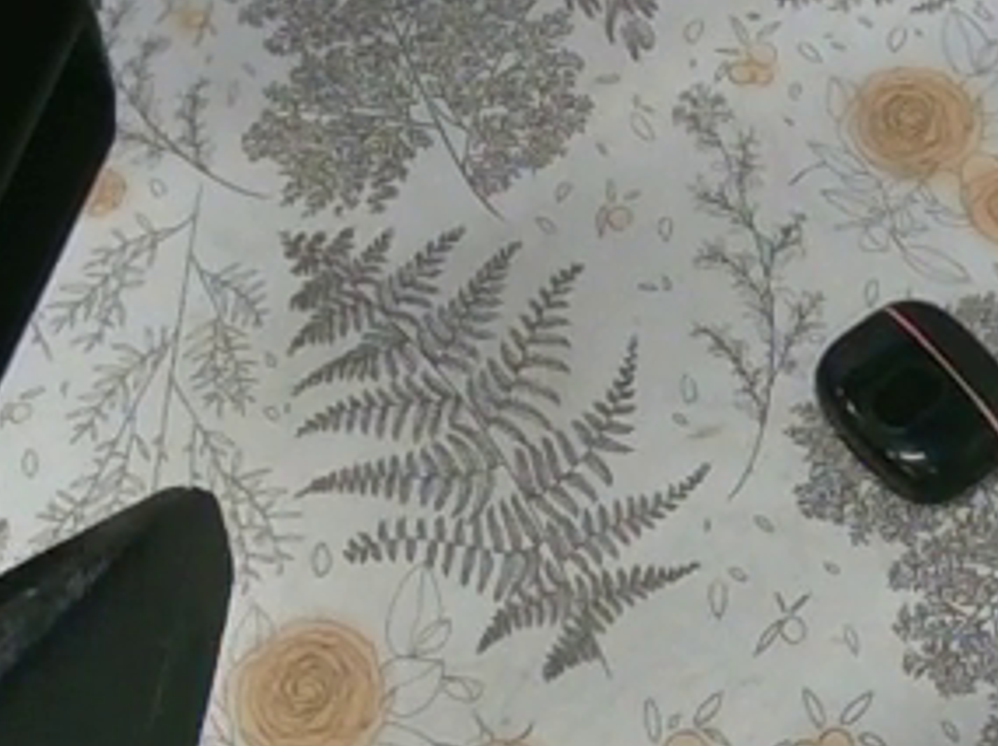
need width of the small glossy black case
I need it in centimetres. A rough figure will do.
5 centimetres
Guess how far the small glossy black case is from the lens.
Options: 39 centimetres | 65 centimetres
39 centimetres
